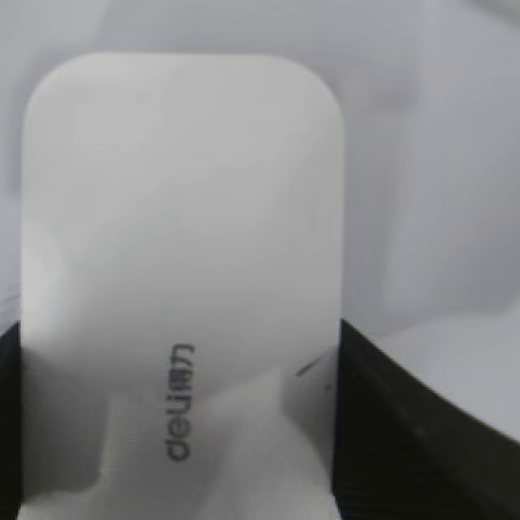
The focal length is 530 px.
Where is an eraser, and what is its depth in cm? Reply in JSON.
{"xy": [180, 248], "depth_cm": 10.0}
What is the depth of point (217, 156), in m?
0.100
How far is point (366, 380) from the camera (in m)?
0.089
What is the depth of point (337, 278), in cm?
10.1
